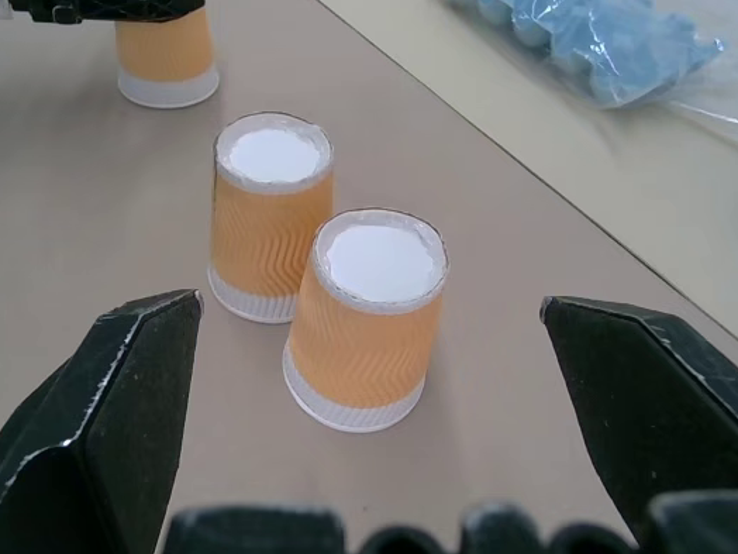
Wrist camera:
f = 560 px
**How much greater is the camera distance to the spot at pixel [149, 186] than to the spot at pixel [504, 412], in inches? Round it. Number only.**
2

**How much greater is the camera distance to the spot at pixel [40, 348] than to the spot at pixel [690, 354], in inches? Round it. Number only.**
7

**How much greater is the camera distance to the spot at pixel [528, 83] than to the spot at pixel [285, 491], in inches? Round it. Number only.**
10

